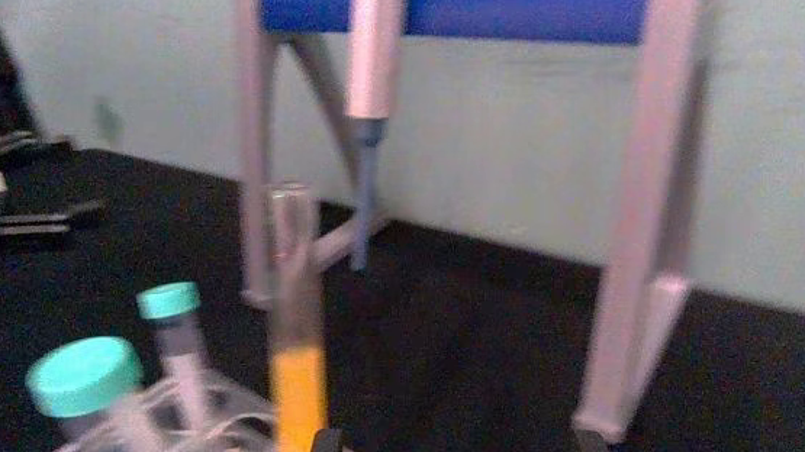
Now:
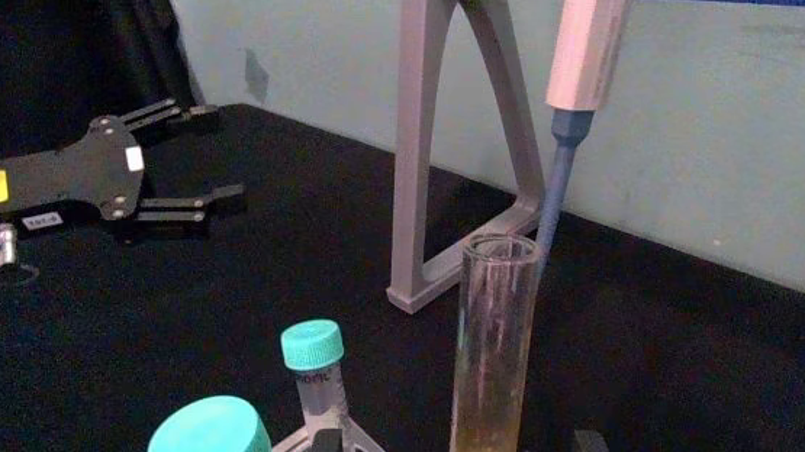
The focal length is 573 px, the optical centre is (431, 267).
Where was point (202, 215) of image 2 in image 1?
[65, 227]
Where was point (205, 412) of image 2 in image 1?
[84, 342]
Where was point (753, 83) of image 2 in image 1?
[517, 103]
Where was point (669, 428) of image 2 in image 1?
[476, 366]
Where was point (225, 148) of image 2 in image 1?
[74, 189]
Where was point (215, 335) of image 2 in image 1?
hidden
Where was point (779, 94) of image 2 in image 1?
[536, 111]
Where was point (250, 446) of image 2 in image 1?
[120, 362]
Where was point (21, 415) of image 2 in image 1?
out of view
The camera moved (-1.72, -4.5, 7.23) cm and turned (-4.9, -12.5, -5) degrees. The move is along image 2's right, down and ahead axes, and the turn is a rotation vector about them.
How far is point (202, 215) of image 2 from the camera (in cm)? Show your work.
Match in image 1: (65, 227)
Lens distortion: small
Corrected for the turn = (65, 227) rotated by (4.9, 12.5, 5) degrees = (225, 160)
Disparity in y = 160 - 215 = -55 px
Pixels from centre = 160 - 267 = -107 px
Depth = (focal length * move down - pixels from centre * move ahead) / disparity = (573 * (-4.5) - (-107) * 7.23) / (-55) = (-2578.5 - (-773.61)) / (-55) = -1804.89 / (-55) = 32.8 cm
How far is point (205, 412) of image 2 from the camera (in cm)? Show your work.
Match in image 1: (84, 342)
Lens distortion: small
Corrected for the turn = (84, 342) rotated by (4.9, 12.5, 5) degrees = (236, 265)
Disparity in y = 265 - 412 = -147 px
Pixels from centre = 265 - 267 = -2 px
Depth = (focal length * move down - pixels from centre * move ahead) / disparity = (573 * (-4.5) - (-2) * 7.23) / (-147) = (-2578.5 - (-14.46)) / (-147) = -2564.04 / (-147) = 17.4 cm
